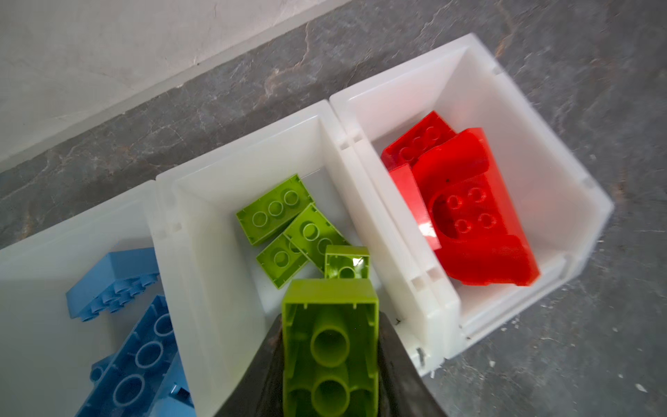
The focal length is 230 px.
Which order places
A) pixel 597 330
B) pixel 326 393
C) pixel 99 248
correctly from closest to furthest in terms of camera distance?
pixel 326 393
pixel 99 248
pixel 597 330

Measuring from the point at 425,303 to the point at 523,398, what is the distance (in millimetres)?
143

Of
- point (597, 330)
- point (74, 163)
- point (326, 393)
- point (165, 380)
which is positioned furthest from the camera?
point (74, 163)

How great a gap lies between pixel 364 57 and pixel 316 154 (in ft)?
0.478

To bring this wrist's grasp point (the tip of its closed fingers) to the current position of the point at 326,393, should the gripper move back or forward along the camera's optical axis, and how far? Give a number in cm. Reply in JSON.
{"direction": "back", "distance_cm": 1.9}

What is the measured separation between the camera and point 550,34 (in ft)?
0.901

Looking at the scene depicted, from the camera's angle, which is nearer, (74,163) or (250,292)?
(250,292)

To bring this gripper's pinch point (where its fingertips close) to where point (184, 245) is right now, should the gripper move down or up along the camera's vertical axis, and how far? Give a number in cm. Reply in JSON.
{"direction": "up", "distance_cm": 2.5}

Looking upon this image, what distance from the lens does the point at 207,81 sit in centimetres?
26.4

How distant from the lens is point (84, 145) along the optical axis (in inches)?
9.60

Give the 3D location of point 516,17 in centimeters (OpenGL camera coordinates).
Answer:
(22.2, 20.4, -28.3)

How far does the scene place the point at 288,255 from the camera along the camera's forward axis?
192mm

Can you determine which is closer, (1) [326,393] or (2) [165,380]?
(1) [326,393]

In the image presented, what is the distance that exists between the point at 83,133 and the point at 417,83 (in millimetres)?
338

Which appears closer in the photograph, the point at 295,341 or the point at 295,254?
the point at 295,341

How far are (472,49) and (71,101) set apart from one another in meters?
0.394

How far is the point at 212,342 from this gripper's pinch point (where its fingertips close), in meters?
0.071

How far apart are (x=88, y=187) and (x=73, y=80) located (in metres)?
0.106

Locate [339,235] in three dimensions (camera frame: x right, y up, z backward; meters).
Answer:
(0.005, -0.028, -0.188)

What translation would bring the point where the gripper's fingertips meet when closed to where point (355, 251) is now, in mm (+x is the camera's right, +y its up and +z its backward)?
(17, 14, -76)

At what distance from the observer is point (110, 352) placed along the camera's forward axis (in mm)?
187

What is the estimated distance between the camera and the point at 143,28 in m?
0.237

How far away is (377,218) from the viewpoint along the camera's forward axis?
138mm

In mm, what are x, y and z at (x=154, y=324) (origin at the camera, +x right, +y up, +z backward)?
(-113, -75, -148)

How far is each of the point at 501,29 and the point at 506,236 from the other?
0.264 meters

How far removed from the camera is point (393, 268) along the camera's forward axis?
142 mm

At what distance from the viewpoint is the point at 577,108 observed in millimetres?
247
